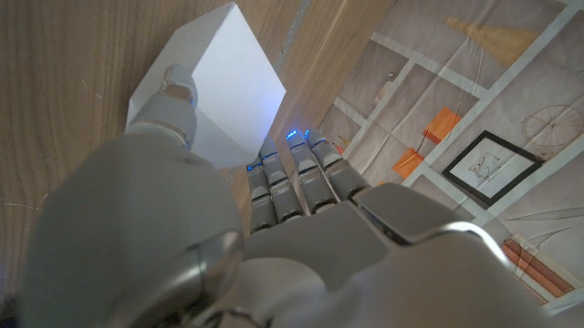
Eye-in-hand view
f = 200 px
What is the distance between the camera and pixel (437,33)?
0.436 meters
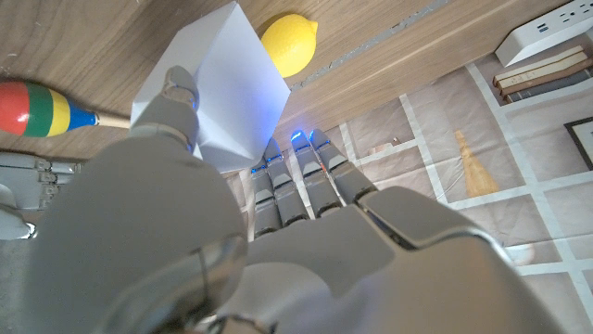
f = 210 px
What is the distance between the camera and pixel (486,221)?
0.448 meters
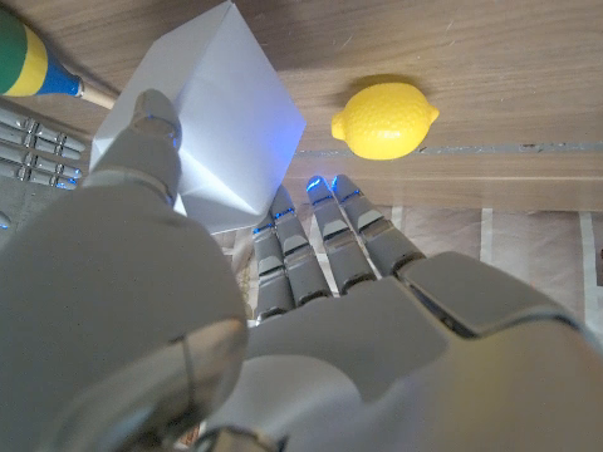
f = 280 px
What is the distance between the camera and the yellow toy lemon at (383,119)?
0.222 meters
